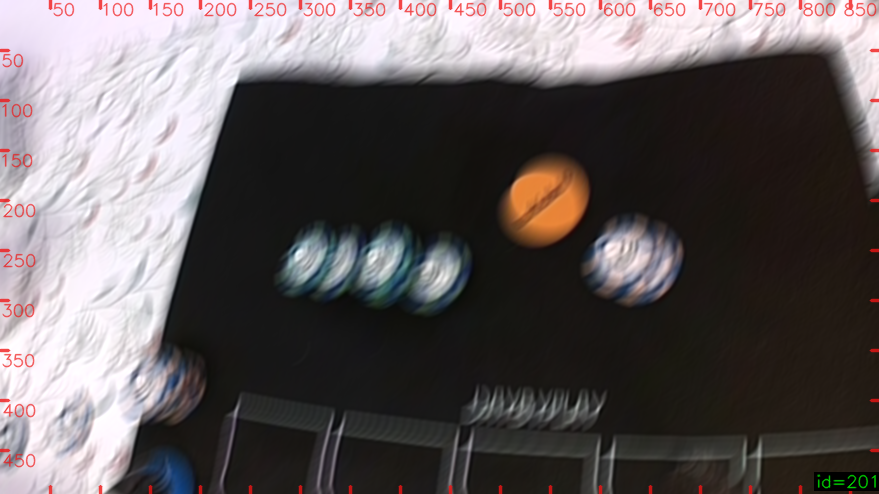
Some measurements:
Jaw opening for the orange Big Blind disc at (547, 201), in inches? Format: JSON {"estimate_in": 1.9}
